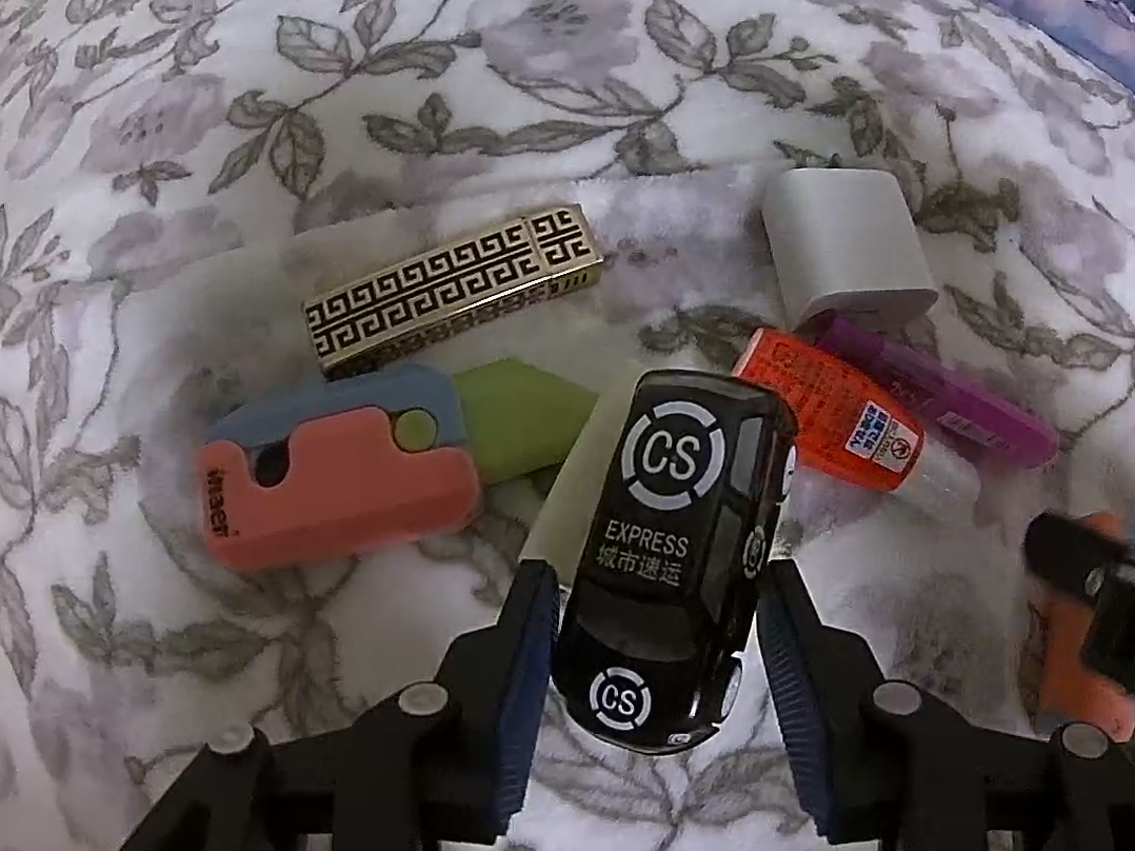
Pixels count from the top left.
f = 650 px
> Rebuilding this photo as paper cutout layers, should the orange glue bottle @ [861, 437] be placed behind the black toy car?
yes
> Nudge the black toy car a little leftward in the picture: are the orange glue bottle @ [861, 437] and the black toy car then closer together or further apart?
further apart
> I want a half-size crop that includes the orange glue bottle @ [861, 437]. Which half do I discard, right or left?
left
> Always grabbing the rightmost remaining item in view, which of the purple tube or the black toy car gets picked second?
the black toy car
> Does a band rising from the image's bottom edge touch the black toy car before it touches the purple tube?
yes
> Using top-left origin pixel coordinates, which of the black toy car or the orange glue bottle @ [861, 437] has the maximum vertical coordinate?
the black toy car
